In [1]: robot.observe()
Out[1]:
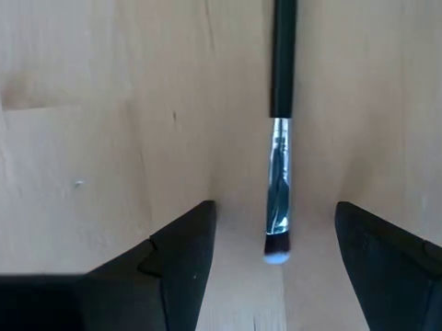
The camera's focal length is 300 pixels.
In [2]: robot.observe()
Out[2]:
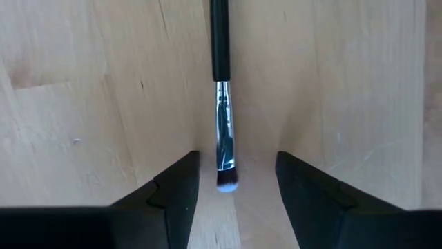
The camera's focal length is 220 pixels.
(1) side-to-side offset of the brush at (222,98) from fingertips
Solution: 0.9 cm left
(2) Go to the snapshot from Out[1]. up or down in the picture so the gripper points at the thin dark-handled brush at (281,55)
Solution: Up
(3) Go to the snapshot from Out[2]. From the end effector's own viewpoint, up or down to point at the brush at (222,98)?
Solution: Up
